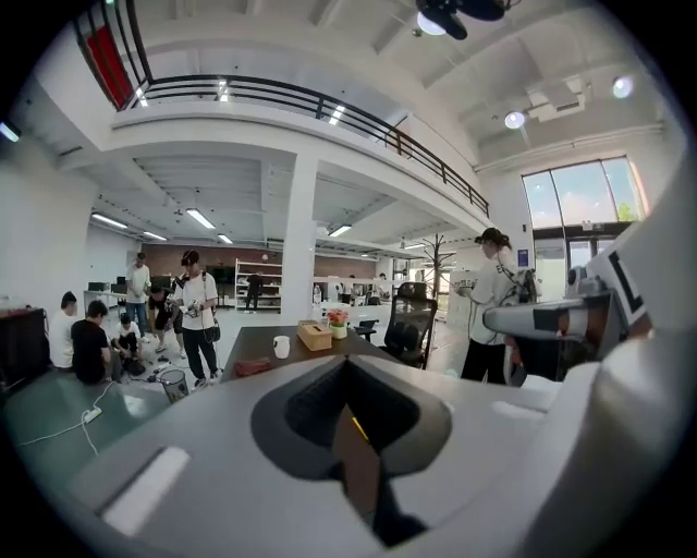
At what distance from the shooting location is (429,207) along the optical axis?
2.213 metres

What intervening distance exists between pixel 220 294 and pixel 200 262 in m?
1.279

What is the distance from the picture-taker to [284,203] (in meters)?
2.805

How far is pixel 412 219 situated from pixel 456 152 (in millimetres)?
2613

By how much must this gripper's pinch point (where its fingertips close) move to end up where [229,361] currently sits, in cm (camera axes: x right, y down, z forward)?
(-52.2, 31.6, 48.2)

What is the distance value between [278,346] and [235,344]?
30.8 cm

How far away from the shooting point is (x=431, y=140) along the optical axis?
2763 millimetres

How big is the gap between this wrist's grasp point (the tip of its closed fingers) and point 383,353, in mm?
814

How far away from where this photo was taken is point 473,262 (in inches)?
167.88

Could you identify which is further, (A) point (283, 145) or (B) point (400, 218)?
(B) point (400, 218)

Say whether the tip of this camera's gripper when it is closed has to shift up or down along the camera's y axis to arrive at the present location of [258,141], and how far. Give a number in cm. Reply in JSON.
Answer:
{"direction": "up", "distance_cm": 127.2}

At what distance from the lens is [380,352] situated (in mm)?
829

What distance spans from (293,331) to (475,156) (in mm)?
6356

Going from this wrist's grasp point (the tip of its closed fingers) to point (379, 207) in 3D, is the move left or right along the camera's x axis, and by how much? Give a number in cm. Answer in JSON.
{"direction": "right", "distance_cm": 55.5}

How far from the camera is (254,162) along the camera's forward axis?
1.678m

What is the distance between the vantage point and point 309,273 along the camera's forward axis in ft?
4.579

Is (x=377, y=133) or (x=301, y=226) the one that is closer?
(x=301, y=226)

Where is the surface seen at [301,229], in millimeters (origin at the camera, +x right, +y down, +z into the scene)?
(-379, -412, 1342)

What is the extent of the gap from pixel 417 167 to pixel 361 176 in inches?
35.86

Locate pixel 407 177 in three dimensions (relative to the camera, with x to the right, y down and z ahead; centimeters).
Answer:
(81.7, -132.7, 189.3)

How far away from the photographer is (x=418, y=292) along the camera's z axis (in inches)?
55.76

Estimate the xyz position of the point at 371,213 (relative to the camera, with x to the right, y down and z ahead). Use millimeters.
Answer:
(461, -1143, 2766)

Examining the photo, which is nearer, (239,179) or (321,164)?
(321,164)

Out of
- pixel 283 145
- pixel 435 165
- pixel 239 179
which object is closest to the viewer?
pixel 283 145

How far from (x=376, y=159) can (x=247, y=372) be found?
7.233 ft

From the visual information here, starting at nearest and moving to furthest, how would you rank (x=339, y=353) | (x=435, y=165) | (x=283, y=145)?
(x=339, y=353) → (x=283, y=145) → (x=435, y=165)

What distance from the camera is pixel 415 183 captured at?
6.428 feet
